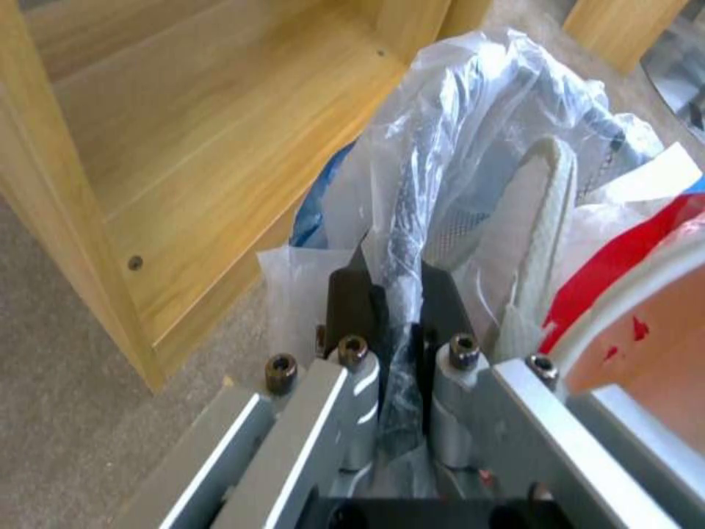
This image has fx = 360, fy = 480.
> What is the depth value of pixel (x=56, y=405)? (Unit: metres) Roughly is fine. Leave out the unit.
0.39
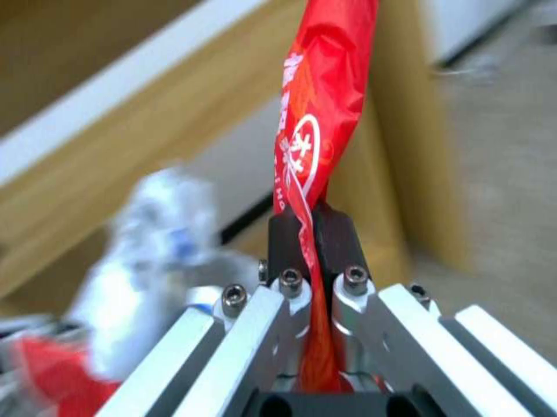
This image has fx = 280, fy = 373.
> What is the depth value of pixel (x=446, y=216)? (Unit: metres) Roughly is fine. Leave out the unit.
0.53
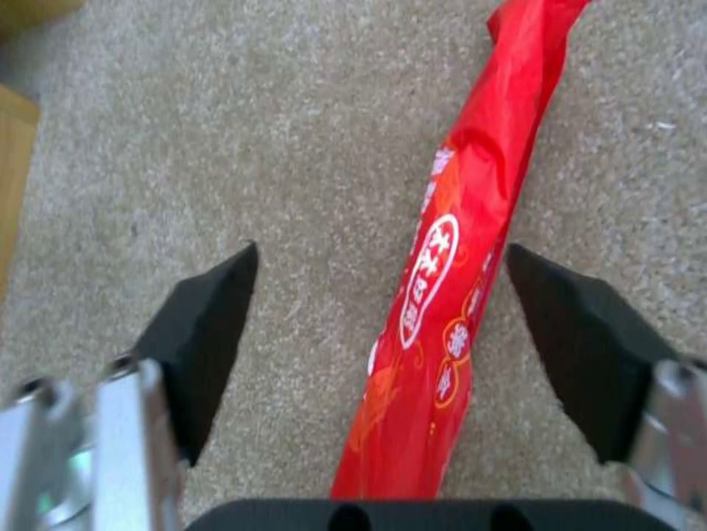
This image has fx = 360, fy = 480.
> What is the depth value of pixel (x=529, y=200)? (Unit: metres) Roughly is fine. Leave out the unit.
0.18
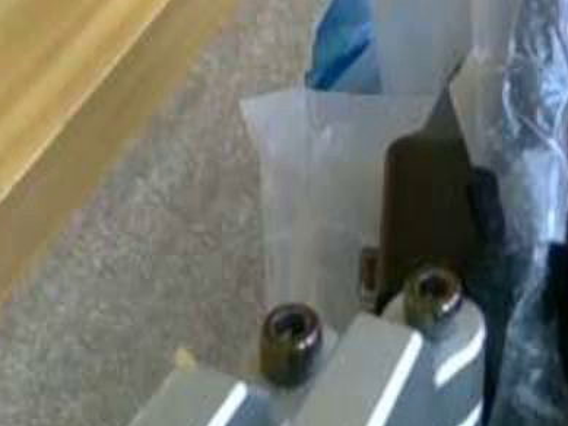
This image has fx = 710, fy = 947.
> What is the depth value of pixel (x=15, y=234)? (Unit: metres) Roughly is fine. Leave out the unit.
0.39
